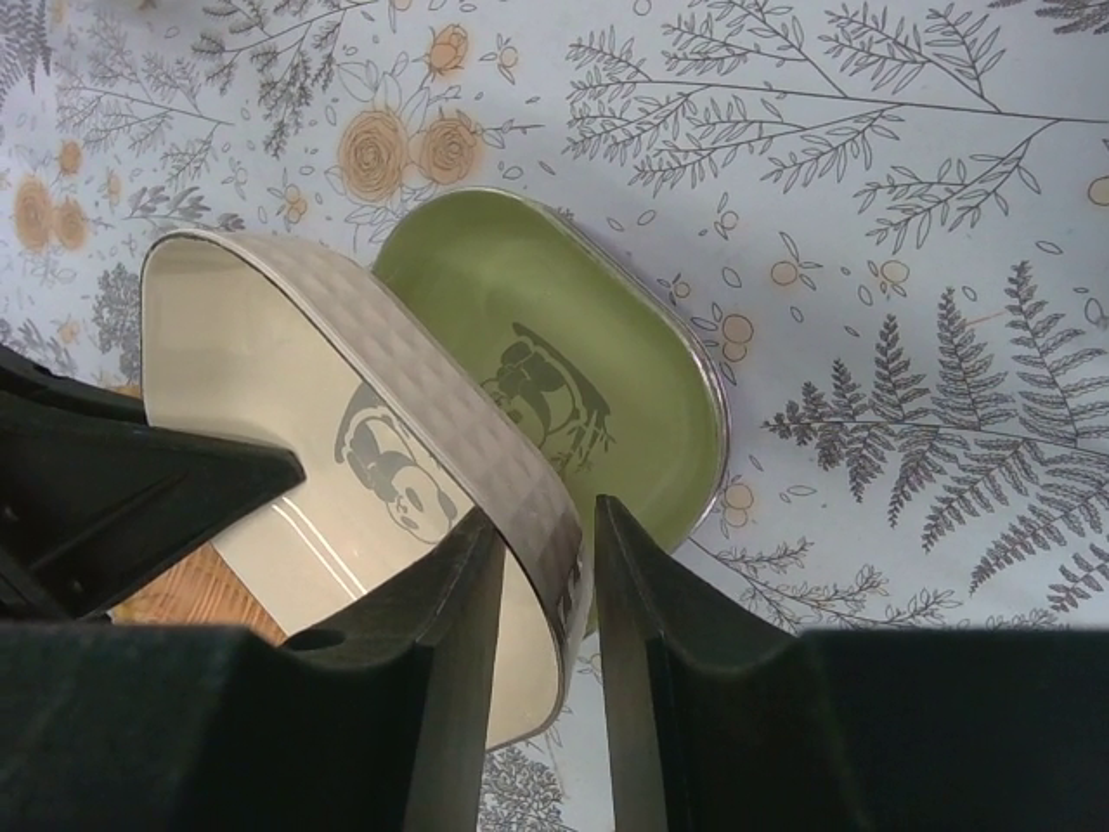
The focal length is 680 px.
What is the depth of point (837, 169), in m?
0.217
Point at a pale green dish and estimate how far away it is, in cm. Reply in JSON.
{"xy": [591, 364], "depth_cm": 24.5}
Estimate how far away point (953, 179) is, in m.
0.204
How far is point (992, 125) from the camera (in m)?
0.198
